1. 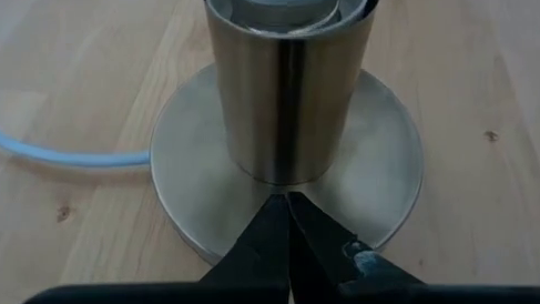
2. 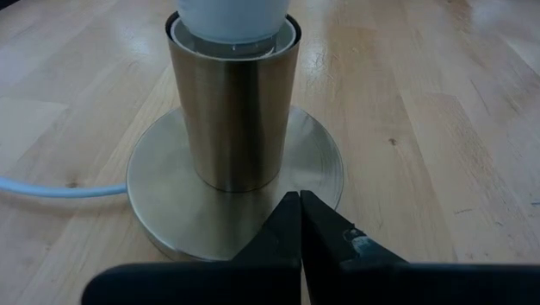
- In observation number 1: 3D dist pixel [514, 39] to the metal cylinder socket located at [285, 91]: 6.3 inches
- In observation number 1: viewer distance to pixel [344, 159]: 5.4 inches
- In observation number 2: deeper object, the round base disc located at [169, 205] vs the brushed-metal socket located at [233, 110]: the round base disc
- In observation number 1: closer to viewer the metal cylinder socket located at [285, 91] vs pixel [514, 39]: the metal cylinder socket located at [285, 91]
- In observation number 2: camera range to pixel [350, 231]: 2.9 inches
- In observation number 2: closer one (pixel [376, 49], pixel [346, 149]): pixel [346, 149]
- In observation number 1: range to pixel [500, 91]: 6.6 inches
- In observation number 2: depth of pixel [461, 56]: 9.8 inches
